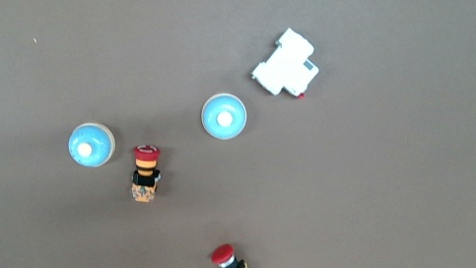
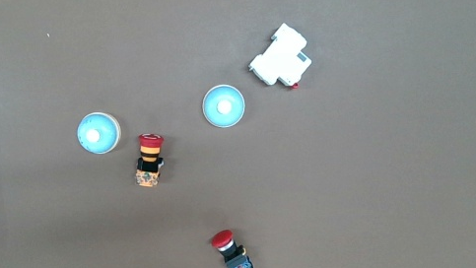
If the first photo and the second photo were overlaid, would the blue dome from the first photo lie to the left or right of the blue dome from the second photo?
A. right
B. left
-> B
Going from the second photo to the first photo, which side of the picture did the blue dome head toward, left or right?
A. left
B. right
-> A
